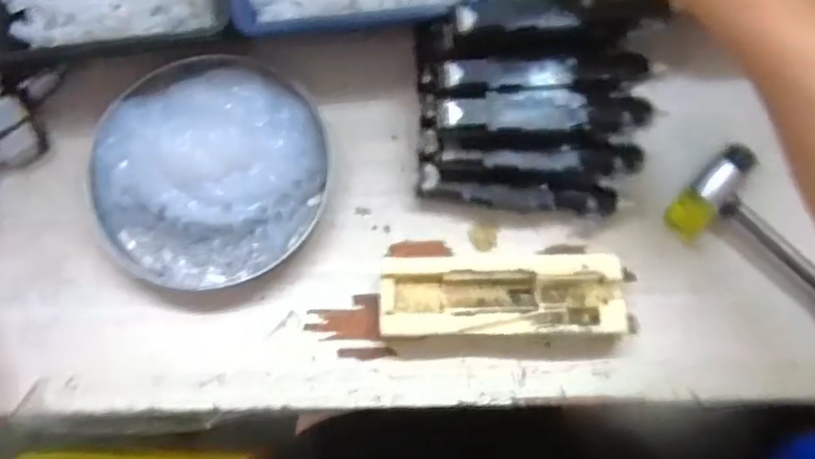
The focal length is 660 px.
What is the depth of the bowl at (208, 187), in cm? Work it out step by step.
Opposite edges: (88, 172), (329, 172)
True size ≈ 14.7 cm
Apparent size = 329 - 88 = 241 px
Depth = focal length · true size / apparent size = 660 · 14.7 / 241 = 40.3 cm
